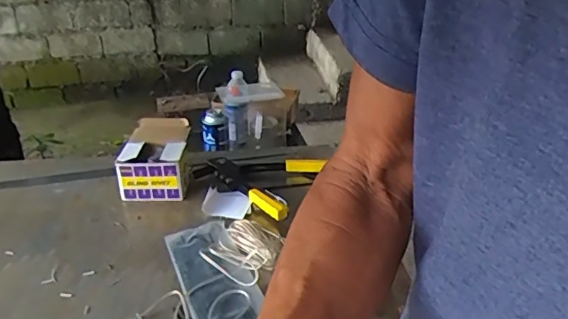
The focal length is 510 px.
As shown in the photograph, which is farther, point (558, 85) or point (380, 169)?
point (380, 169)

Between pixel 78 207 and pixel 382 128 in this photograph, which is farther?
pixel 78 207

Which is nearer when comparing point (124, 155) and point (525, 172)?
point (525, 172)

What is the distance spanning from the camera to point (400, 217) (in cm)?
38.1

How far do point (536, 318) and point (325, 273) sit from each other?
0.413 ft

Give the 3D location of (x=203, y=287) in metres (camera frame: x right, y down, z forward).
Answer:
(-0.113, 0.180, 0.715)

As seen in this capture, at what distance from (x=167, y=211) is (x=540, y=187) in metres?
0.764

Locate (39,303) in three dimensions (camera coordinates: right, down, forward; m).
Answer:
(-0.339, 0.200, 0.707)

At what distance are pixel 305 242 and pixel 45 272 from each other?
572 mm

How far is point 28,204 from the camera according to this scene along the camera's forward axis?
928mm

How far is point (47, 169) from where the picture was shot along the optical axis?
40.92 inches

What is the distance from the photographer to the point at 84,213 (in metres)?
0.912

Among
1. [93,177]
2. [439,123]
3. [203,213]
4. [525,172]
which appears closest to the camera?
[525,172]

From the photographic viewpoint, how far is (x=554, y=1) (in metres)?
0.195

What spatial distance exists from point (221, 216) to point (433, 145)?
614 millimetres

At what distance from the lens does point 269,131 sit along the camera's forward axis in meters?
1.449

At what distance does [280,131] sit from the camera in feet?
4.537

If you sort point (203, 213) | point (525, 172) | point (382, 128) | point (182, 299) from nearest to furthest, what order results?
point (525, 172) → point (382, 128) → point (182, 299) → point (203, 213)

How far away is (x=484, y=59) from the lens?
251 mm

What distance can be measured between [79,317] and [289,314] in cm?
48.1

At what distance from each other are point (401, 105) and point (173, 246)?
55.3 cm

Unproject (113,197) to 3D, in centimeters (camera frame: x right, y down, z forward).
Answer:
(-31.6, 7.1, 94.3)

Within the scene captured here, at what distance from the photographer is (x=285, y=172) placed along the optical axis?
1003 mm
